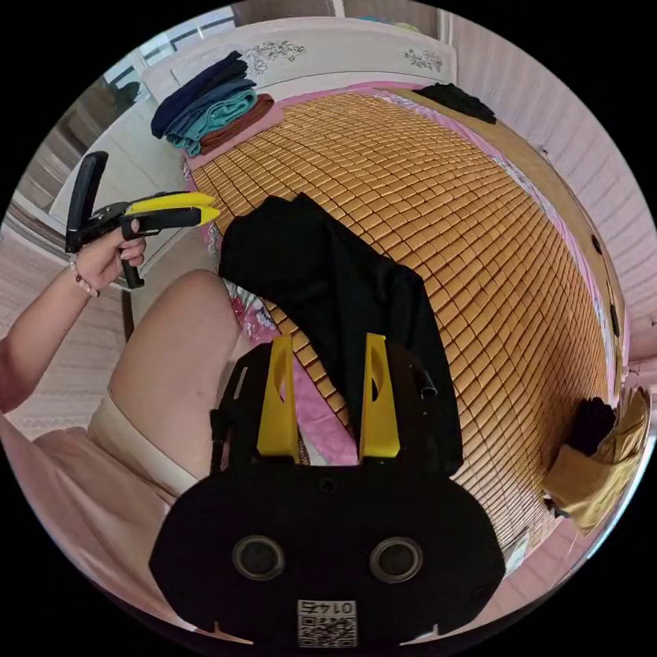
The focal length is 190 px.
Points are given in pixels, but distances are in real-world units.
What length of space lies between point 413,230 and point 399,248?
52 mm

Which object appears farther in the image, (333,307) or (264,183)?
(264,183)

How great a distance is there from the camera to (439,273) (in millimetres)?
277

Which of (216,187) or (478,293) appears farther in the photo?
(216,187)

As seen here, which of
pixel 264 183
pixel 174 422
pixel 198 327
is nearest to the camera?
pixel 174 422

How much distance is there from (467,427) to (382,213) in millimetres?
391

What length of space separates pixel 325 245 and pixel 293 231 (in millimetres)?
62

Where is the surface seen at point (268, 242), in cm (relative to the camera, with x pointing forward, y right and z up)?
(29.4, -10.4, 15.7)

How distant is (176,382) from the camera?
0.218 meters

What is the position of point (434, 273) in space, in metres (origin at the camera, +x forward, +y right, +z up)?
(0.278, 0.174, 0.101)

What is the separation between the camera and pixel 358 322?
10.30 inches

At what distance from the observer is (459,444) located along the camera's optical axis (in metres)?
0.226

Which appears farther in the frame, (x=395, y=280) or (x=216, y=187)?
(x=216, y=187)

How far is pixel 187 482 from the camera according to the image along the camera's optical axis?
177mm

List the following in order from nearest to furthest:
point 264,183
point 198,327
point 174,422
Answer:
point 174,422, point 198,327, point 264,183

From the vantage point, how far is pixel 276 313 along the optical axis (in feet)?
0.930

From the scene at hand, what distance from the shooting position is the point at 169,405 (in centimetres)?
19.6

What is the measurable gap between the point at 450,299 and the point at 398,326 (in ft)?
0.368

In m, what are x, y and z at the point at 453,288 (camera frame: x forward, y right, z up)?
(0.273, 0.206, 0.077)

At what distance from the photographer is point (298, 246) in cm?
28.5

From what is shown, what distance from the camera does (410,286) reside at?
0.259 metres

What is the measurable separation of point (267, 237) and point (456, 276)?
1.093ft

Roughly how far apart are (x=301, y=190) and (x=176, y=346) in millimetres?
363
